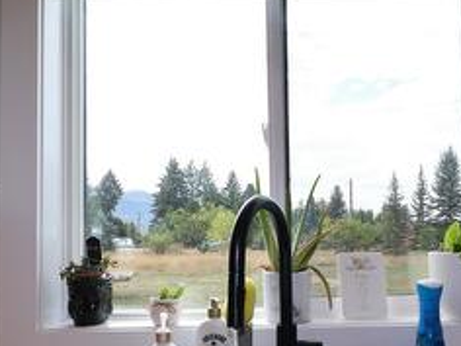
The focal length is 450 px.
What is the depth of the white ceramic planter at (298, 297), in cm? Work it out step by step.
Endpoints: (274, 270), (274, 326)
True size ≈ 12.8 cm
Size in pixels = 326 - 270 = 56 px
Depth = focal length · true size / size in pixels = 450 · 12.8 / 56 = 102.9 cm
